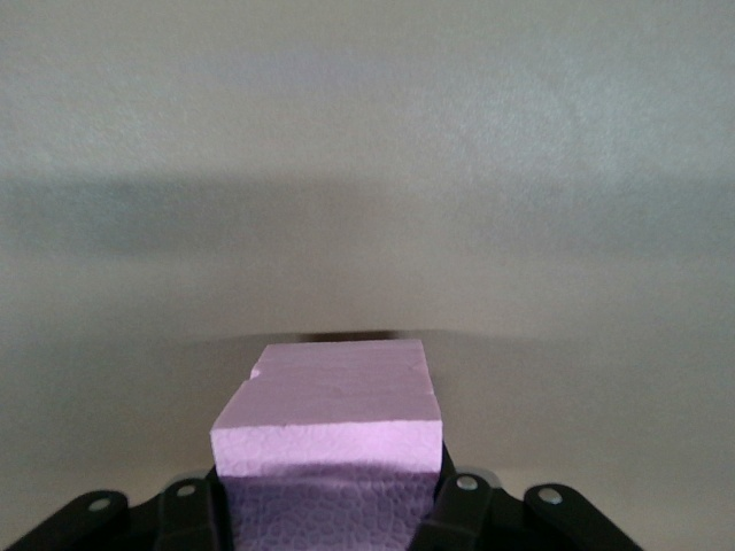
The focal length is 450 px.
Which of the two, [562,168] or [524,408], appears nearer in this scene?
[562,168]

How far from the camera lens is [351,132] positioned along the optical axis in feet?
0.546

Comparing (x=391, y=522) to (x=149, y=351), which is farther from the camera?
(x=149, y=351)

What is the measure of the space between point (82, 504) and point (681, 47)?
0.234 meters

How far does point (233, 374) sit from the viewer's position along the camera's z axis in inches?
7.42

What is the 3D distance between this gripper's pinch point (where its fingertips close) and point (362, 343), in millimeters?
36

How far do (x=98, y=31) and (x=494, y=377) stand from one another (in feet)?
0.664

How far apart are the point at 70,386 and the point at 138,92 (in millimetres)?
125

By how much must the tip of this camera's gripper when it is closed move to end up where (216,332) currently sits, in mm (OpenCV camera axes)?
(-53, -37, 20)

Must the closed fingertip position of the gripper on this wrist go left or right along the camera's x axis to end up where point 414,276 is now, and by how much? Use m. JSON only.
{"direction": "right", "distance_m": 0.028}

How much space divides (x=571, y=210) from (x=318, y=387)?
0.119 metres

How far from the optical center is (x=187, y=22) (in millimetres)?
157

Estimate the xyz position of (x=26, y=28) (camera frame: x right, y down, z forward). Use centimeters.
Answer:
(-12.2, -8.9, 15.7)

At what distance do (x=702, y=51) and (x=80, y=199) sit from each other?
240 mm

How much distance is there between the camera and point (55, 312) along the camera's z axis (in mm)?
181

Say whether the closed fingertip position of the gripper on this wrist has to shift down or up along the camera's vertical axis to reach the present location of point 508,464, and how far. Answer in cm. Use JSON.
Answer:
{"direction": "down", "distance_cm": 2.6}

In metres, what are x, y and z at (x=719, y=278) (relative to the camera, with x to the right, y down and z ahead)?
(0.144, 0.000, 0.182)

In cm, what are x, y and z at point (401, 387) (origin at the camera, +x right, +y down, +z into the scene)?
(0.9, 3.2, 12.9)

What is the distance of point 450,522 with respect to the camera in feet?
0.302

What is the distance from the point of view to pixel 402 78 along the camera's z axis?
6.39 inches

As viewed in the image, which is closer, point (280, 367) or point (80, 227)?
point (280, 367)

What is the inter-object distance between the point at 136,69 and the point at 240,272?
0.083m

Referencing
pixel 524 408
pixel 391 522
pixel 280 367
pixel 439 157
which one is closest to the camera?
pixel 391 522

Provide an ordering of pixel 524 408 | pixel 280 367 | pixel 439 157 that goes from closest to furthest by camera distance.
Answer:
pixel 280 367 → pixel 439 157 → pixel 524 408

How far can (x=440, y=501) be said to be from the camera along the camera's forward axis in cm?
10.5

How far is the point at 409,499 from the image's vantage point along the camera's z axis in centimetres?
11.3

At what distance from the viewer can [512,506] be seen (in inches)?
4.37
